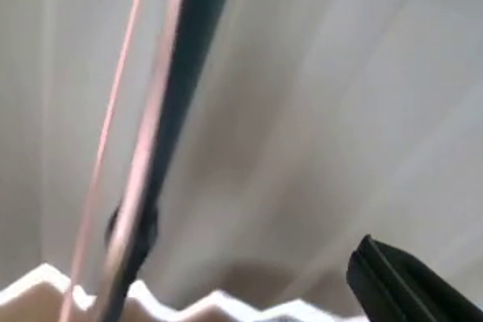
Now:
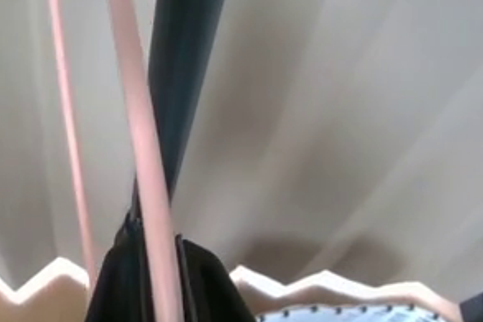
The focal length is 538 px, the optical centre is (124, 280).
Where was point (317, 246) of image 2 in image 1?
[291, 275]
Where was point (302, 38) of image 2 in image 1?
[288, 79]
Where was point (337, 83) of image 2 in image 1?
[316, 122]
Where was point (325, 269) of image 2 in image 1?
[297, 298]
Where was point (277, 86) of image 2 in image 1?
[263, 120]
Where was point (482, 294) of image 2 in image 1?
out of view
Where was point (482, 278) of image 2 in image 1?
hidden
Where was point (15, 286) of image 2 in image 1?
out of view
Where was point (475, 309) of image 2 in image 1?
out of view
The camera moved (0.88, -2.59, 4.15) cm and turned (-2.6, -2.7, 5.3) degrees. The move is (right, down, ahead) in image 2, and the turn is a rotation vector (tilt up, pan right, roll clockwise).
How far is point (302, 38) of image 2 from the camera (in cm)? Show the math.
In image 1: (288, 79)
Lens distortion: small
Corrected for the turn = (288, 79) rotated by (2.6, 2.7, -5.3) degrees = (298, 31)
Parallax in y = 31 - 38 = -7 px, too small to triangulate
Depth ≈ 54.6 cm
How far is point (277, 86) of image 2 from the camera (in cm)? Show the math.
In image 1: (263, 120)
Lens distortion: small
Corrected for the turn = (263, 120) rotated by (2.6, 2.7, -5.3) degrees = (276, 77)
Parallax in y = 77 - 86 = -9 px, too small to triangulate
Depth ≈ 61.0 cm
